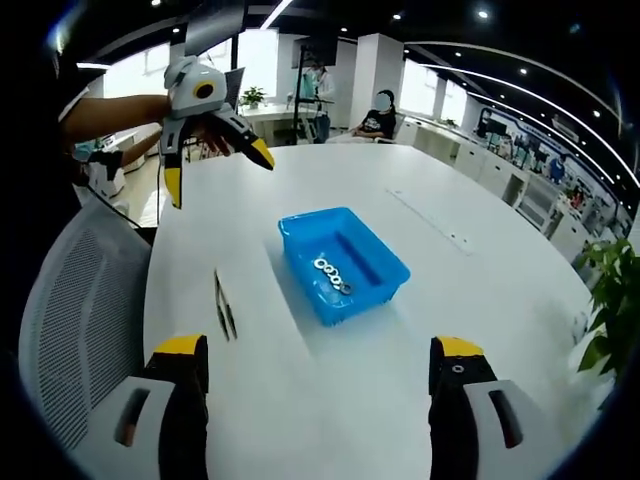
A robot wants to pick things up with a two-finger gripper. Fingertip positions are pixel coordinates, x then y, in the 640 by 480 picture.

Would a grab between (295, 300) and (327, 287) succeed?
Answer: Yes

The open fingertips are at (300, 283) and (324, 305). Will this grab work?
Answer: No

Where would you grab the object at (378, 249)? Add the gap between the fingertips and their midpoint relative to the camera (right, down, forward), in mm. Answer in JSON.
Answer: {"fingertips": [[286, 272], [310, 264]], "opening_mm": 36, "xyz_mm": [-31, 32, 281]}

